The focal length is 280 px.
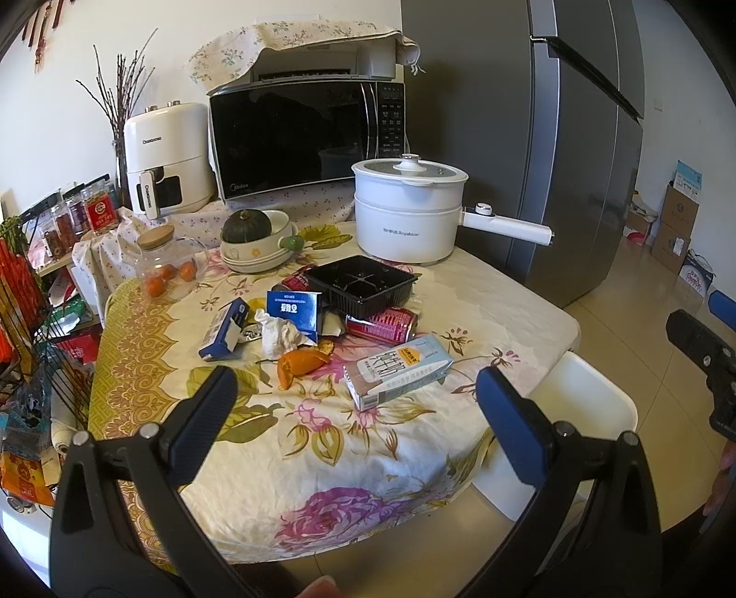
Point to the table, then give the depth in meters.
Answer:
(506, 295), 0.464 meters

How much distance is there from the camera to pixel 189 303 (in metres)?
0.46

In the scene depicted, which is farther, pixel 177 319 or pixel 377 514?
pixel 177 319

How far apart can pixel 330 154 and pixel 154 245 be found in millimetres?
418

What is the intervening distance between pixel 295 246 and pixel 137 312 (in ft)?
1.15

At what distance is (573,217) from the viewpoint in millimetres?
550

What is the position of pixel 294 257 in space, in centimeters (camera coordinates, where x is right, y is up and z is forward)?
(-12.9, 6.8, 58.3)

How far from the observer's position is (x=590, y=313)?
0.82 meters

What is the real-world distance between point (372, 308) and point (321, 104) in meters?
0.47

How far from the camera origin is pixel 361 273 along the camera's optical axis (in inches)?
15.41

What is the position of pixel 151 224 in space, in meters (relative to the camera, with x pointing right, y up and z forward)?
(-0.508, 0.162, 0.557)

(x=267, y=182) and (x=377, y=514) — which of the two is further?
(x=267, y=182)

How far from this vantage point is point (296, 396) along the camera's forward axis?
311mm

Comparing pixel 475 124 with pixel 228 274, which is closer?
pixel 228 274

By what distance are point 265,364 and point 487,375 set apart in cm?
31.6

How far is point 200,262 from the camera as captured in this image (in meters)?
0.57

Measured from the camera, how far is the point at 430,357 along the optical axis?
1.006 feet

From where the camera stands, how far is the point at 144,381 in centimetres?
30.8
